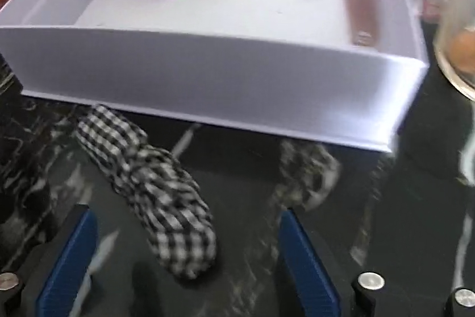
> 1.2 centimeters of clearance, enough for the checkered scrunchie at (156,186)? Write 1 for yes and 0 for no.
0
